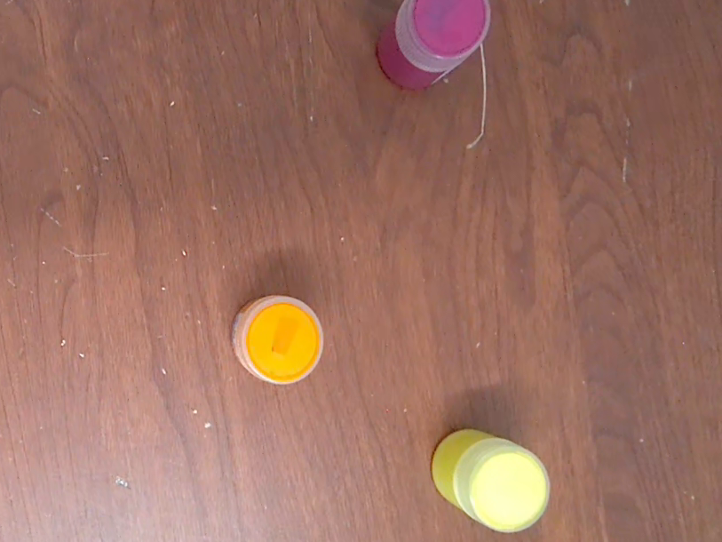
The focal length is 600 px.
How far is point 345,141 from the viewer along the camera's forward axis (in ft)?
0.972

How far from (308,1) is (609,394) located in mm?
224

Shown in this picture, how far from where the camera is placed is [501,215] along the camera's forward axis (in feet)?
1.046

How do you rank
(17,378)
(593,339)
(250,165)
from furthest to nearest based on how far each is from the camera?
(593,339) > (250,165) > (17,378)

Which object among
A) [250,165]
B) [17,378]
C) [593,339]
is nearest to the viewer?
[17,378]

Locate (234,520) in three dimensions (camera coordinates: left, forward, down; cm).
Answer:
(5.7, 26.6, 10.8)

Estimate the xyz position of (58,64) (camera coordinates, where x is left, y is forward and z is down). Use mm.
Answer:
(137, 254, -90)

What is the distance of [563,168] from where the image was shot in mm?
331

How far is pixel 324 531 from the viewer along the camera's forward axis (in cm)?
27.9

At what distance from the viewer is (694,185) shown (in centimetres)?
35.2

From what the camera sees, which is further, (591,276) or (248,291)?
(591,276)

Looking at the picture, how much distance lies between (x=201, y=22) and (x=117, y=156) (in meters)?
0.070

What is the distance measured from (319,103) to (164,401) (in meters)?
0.148

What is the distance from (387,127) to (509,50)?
6.8 cm

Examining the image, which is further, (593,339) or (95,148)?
(593,339)

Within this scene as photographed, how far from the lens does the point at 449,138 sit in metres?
0.313

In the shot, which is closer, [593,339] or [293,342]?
[293,342]

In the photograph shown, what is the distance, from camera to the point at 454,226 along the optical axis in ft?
1.020

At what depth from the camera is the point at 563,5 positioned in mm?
337

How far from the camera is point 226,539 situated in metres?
0.264

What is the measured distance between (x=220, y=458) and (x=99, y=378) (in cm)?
6.6

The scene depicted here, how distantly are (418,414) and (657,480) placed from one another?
0.390 feet

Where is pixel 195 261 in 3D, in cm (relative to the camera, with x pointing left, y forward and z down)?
(7.6, 26.8, -0.4)
